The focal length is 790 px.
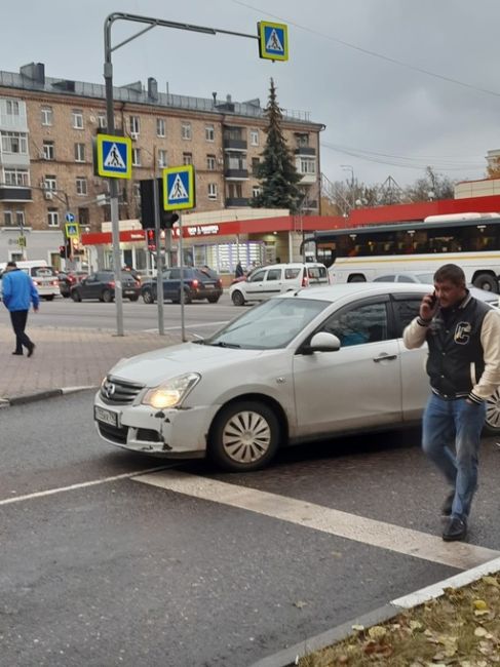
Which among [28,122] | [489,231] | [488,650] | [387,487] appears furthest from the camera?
[28,122]

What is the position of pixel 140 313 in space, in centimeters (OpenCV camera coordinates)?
(-409, -74, 2944)

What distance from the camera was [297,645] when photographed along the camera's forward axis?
340 centimetres

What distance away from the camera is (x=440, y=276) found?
183 inches

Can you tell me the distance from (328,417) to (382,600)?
2784mm

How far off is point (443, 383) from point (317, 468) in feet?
6.85

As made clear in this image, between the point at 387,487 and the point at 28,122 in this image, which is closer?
the point at 387,487

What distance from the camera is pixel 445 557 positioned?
15.0ft

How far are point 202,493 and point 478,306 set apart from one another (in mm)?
2515

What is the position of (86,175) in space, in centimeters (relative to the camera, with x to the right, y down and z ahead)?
(-1594, -1538, 7725)

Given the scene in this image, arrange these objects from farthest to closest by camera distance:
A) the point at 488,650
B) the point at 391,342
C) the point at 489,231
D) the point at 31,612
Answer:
the point at 489,231 → the point at 391,342 → the point at 31,612 → the point at 488,650

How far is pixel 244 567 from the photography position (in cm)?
449

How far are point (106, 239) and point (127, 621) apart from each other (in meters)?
63.1

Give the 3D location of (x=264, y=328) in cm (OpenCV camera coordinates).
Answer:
(13, -4, 723)

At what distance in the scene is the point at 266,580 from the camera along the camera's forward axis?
170 inches

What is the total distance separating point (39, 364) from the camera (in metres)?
13.7

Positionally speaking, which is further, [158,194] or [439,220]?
[439,220]

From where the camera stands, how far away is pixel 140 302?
131 feet

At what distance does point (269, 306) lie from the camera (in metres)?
7.72

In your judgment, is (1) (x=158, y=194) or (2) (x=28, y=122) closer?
(1) (x=158, y=194)

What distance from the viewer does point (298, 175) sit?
227 feet

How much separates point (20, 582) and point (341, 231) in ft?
110

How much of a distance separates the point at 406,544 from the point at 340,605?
972mm
